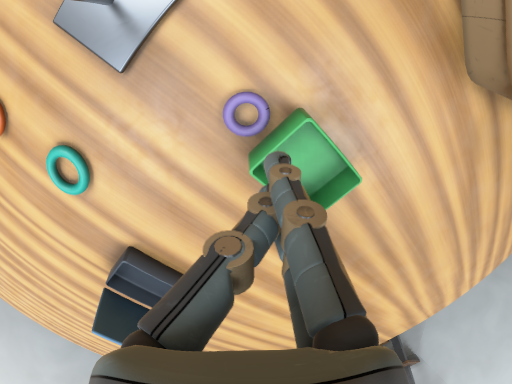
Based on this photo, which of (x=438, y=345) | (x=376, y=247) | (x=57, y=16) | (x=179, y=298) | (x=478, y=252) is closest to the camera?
(x=179, y=298)

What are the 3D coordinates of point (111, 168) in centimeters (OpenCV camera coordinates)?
(-18.1, -2.9, 25.9)

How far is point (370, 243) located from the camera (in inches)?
14.39

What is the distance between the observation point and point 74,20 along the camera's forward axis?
0.146 m

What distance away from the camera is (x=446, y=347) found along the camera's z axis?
117.4 cm

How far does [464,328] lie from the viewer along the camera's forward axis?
1.148m

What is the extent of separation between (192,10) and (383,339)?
3.744ft

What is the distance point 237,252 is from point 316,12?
0.734ft

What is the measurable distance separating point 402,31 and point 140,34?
0.267 m

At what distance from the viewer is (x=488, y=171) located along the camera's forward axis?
0.292 m

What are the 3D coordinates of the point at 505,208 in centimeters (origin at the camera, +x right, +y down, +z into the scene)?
(63.0, 4.2, 36.1)

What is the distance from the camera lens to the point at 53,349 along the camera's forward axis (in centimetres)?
89.2

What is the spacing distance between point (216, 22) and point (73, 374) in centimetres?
189.1

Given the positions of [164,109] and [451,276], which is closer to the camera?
[164,109]

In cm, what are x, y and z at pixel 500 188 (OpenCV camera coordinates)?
(53.0, -0.8, 32.0)

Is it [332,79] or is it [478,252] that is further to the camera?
[478,252]

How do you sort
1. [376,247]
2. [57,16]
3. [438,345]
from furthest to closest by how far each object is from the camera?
[438,345]
[376,247]
[57,16]

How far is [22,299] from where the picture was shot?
52.1 centimetres

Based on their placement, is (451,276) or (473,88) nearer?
(473,88)

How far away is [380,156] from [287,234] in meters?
0.250

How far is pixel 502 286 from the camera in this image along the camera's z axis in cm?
105.3

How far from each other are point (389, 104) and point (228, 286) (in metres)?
0.264

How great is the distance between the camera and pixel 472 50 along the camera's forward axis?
0.550 ft
